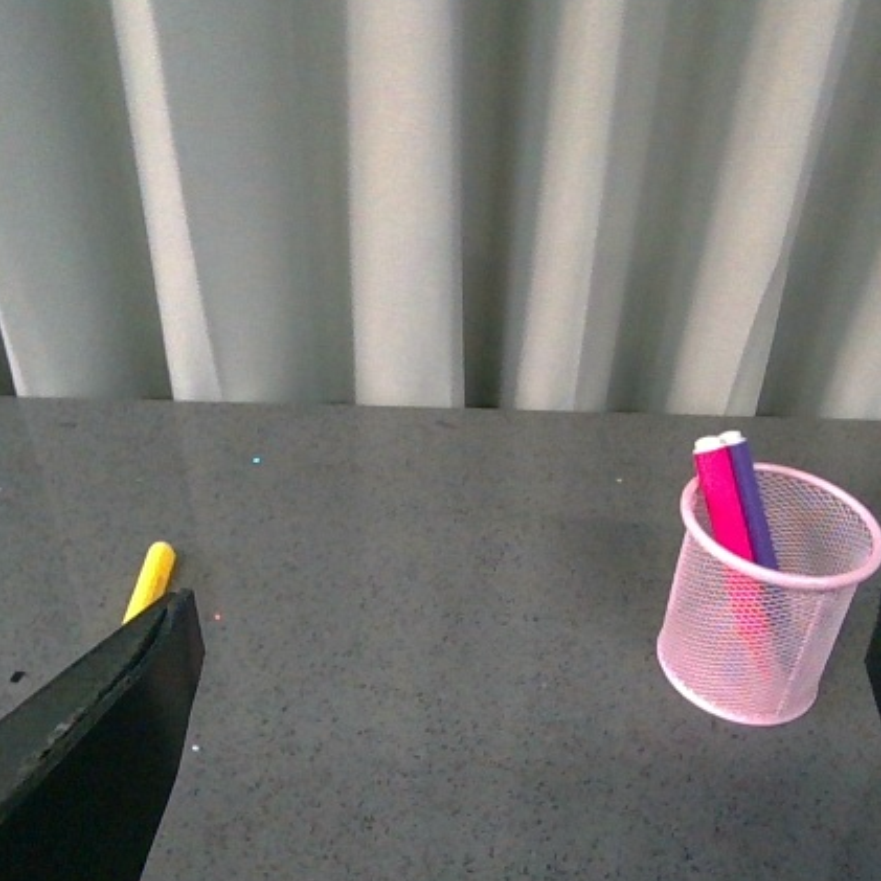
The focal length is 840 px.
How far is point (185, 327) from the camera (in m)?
0.630
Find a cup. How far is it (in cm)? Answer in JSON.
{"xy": [775, 601], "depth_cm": 36.0}
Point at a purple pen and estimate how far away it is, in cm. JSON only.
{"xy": [750, 494], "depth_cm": 37.8}
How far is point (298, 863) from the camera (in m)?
0.337
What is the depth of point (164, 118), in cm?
53.4
